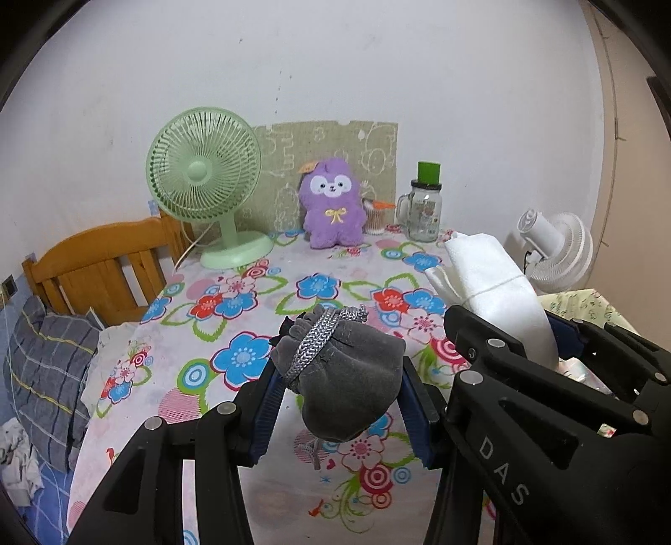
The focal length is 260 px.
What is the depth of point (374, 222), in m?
0.605
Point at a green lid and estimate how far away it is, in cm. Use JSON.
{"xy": [427, 171], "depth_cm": 49.7}
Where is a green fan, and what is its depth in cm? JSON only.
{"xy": [204, 159], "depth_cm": 33.8}
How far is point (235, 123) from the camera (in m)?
0.332
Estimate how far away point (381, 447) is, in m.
0.202
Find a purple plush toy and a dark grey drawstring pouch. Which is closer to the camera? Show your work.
Purple plush toy: at (329, 195), depth ≈ 52.7 cm
Dark grey drawstring pouch: at (348, 387), depth ≈ 9.1 cm
Compare the depths: 9.1 < 52.7
Closer: dark grey drawstring pouch
